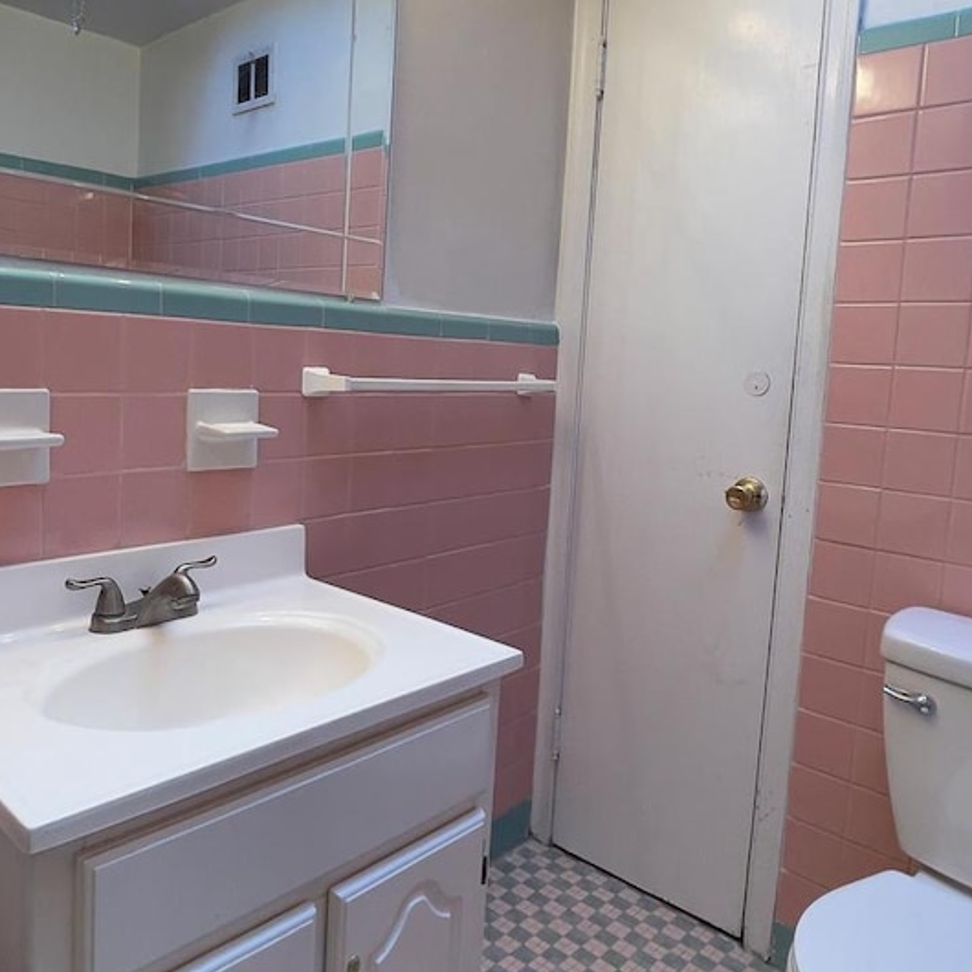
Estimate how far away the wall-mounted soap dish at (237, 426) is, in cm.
125.2
